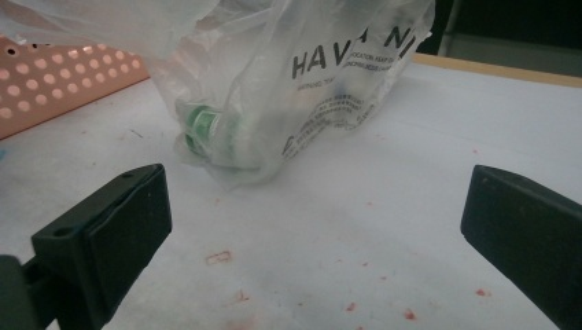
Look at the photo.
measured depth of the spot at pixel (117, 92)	0.34 m
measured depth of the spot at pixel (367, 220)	0.18 m
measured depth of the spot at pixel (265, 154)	0.21 m
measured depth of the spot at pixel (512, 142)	0.24 m
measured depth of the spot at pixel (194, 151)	0.23 m
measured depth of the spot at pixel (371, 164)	0.22 m
